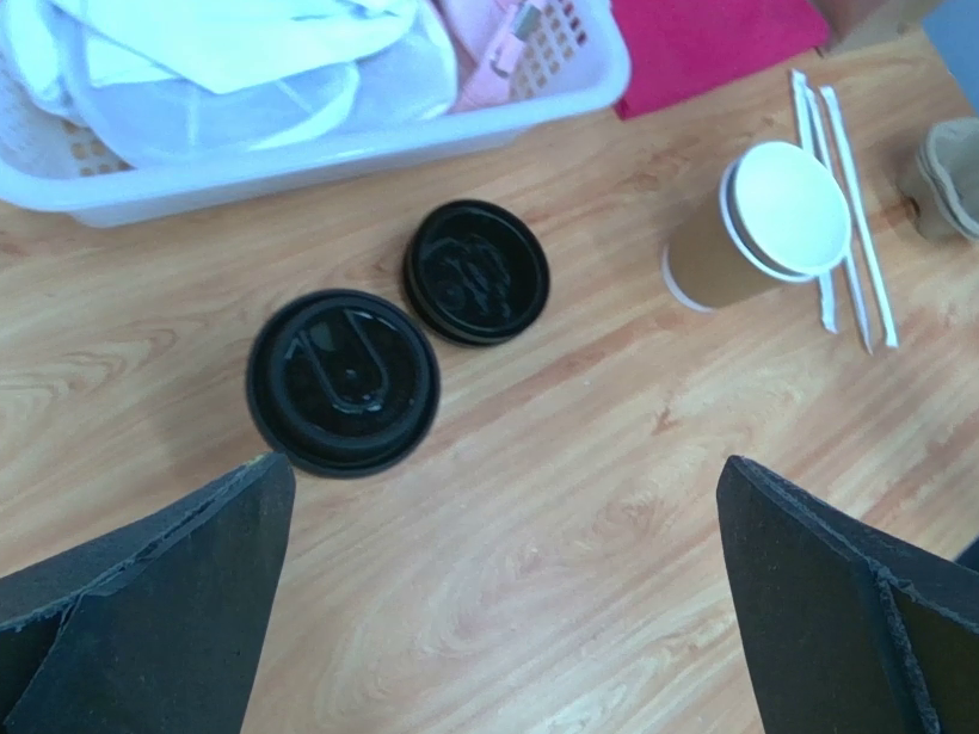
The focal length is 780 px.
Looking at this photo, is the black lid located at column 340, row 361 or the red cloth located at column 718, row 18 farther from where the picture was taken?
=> The red cloth sits farther back.
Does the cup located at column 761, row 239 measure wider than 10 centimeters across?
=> No
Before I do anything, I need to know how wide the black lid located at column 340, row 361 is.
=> Around 8.5 centimeters across.
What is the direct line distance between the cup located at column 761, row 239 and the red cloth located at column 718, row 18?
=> The distance is about 27.4 centimeters.
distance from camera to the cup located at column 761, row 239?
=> Around 45.9 centimeters.
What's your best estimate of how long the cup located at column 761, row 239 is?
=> 12.4 centimeters, roughly.
